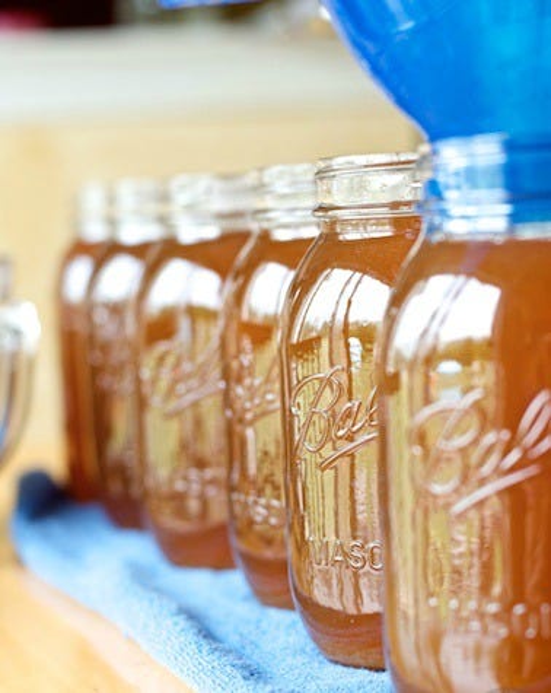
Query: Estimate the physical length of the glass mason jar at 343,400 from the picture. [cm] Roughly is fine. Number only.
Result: 22
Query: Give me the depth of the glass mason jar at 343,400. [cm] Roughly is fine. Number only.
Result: 104
